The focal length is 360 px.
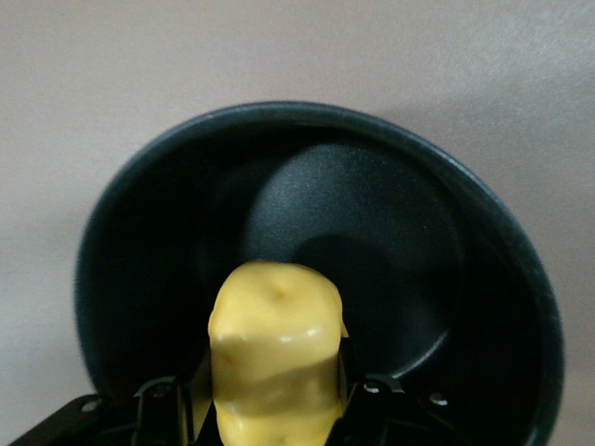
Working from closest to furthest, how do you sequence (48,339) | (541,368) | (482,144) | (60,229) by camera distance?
(541,368) < (482,144) < (60,229) < (48,339)

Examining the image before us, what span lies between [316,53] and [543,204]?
13.2cm

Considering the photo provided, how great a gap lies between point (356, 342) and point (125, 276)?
5.03 inches

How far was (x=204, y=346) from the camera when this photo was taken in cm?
14.8

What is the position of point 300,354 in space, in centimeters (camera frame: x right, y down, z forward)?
(0.0, 5.2, 14.2)

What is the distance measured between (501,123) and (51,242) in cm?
28.2

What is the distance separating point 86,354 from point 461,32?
0.21 metres

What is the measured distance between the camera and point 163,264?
18.1cm

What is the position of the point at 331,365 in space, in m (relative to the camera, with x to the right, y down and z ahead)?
(0.013, 0.058, 0.147)

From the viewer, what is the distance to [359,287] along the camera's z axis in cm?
19.6

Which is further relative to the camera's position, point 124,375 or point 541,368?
point 124,375

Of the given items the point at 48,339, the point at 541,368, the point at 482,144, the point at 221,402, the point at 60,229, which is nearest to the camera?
the point at 541,368

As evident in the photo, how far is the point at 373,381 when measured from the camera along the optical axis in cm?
11.6

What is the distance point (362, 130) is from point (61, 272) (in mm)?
244

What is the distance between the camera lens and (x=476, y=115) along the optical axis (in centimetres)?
16.8

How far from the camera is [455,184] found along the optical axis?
0.325 ft

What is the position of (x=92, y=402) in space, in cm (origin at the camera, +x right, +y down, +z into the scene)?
(-6.1, 5.3, 10.6)

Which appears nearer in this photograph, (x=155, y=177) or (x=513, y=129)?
(x=155, y=177)

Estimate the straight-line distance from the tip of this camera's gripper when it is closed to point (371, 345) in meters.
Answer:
0.07

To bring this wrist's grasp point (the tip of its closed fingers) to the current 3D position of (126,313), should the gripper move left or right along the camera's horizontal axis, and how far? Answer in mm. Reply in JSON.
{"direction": "left", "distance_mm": 67}

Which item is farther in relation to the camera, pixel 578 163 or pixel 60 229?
pixel 60 229

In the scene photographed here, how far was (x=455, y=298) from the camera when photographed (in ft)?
0.61

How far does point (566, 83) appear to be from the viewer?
158 mm

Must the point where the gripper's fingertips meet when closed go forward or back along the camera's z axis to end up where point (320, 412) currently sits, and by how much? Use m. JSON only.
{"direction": "back", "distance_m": 0.018}

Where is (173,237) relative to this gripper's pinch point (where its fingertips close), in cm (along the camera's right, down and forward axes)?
(-5.4, -5.3, 1.9)

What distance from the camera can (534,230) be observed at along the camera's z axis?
174 millimetres
